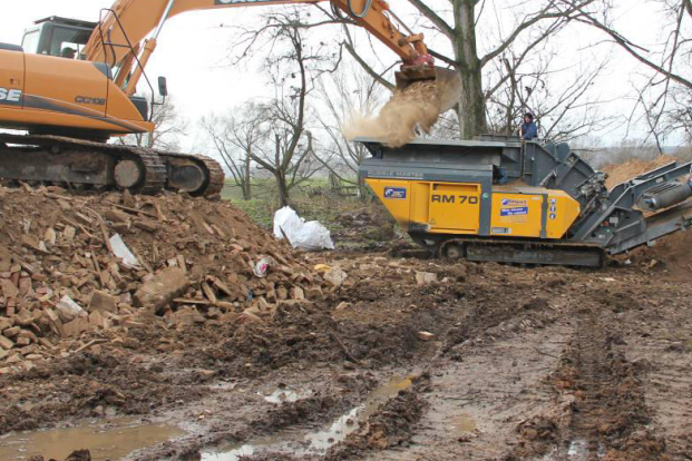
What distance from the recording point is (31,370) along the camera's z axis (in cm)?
636

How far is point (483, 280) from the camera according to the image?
11.1m

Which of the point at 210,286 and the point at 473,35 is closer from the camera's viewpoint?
the point at 210,286

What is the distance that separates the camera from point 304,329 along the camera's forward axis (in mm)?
7833

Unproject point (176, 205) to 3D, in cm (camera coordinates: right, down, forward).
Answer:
(-206, -31, 997)

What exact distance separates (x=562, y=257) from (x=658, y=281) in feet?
5.16

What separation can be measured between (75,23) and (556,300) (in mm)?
7408

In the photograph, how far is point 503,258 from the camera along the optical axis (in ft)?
42.2

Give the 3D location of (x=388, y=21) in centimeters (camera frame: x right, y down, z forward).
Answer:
(70, -343, 1293)

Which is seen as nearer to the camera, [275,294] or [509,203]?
[275,294]

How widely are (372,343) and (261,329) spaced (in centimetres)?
120

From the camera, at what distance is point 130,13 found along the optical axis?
11.0 m

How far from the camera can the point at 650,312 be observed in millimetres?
8868

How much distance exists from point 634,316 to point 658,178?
463 centimetres

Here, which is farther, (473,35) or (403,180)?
(473,35)

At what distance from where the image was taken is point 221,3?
37.7ft

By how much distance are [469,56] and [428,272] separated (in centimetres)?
755

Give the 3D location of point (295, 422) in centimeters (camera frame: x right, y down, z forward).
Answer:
(-31, 123, 520)

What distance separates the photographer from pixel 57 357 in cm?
672

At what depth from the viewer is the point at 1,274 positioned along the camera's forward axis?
765cm

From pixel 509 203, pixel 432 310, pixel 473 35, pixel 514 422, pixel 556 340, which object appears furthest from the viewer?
pixel 473 35

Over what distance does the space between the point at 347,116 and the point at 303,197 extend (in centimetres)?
1806

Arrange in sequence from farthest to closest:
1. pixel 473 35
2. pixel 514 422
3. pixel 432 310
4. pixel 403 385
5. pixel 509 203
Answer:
1. pixel 473 35
2. pixel 509 203
3. pixel 432 310
4. pixel 403 385
5. pixel 514 422
